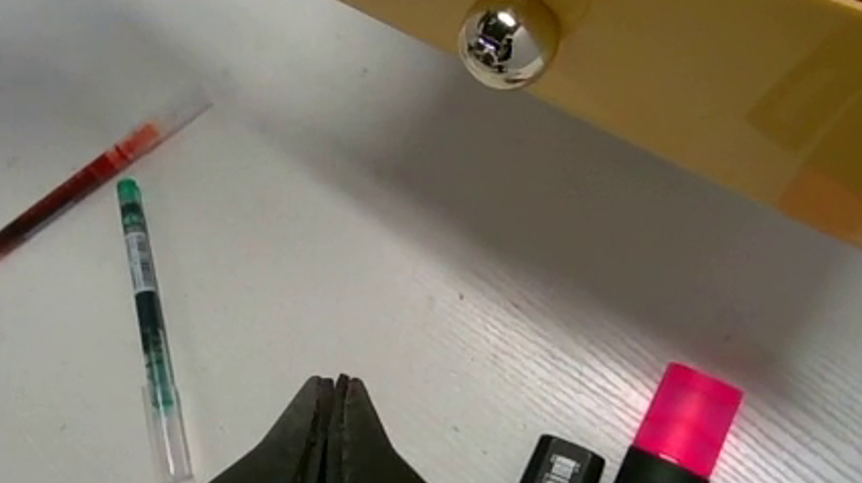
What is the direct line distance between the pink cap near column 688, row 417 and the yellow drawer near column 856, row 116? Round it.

14 centimeters

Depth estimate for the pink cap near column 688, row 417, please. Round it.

26 centimeters

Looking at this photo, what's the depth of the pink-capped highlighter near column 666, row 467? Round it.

26 centimeters

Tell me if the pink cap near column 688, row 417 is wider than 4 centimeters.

No

